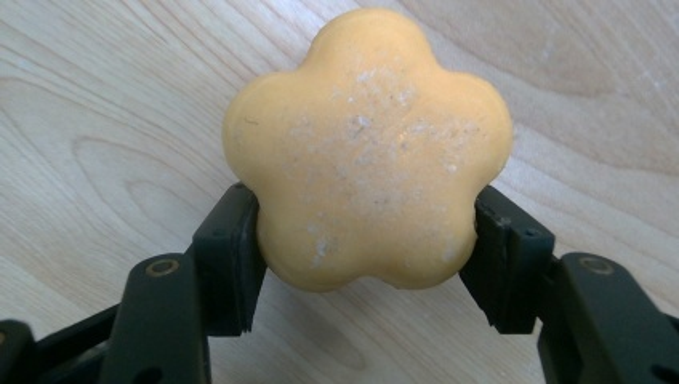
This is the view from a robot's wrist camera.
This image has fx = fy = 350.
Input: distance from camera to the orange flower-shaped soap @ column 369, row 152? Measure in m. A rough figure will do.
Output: approx. 0.07 metres
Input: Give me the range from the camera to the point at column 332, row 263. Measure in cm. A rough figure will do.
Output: approx. 7 centimetres
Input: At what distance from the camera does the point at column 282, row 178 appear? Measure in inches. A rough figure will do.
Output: approx. 3 inches
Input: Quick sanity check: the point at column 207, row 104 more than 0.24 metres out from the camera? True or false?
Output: false
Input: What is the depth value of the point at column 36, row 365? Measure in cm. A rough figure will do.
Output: approx. 6 centimetres
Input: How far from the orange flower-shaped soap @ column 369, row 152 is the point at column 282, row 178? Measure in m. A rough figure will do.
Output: approx. 0.02 metres
